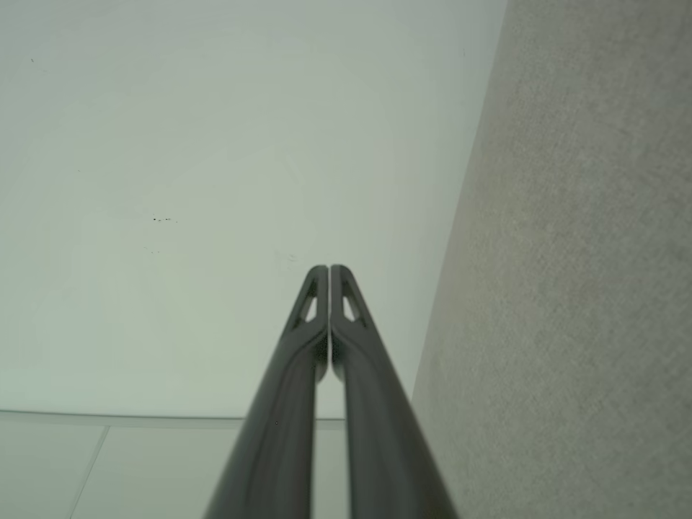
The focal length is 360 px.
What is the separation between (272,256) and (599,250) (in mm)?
596

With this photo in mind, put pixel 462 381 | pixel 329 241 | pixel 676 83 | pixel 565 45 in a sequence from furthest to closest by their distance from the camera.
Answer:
1. pixel 329 241
2. pixel 462 381
3. pixel 565 45
4. pixel 676 83

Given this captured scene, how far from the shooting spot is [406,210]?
0.671m

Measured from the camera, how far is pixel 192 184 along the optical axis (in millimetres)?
621

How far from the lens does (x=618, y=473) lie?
0.174m

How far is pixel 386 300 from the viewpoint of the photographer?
2.624 feet

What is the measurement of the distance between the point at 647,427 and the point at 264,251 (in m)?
0.633

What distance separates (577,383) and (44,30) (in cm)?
75.5

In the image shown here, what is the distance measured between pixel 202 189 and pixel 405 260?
42.2 cm

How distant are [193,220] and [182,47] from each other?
28.0 cm

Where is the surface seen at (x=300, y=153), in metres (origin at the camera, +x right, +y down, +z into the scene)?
(-0.080, -0.185, 0.605)

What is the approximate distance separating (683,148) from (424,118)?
473 mm

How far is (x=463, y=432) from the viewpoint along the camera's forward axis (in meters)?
0.365

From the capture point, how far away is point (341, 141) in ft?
1.951

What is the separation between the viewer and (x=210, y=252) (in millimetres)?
661

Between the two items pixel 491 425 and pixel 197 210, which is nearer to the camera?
pixel 491 425

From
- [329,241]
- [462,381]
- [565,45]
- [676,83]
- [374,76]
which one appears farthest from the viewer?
[329,241]

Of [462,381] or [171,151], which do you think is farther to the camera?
[171,151]

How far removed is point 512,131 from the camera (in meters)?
0.277

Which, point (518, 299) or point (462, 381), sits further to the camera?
point (462, 381)

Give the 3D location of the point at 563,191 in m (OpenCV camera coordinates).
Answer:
(0.129, -0.041, 0.214)

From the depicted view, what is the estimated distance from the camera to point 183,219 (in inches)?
24.61

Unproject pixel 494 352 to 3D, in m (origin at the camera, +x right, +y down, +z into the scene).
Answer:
(0.124, 0.078, 0.300)
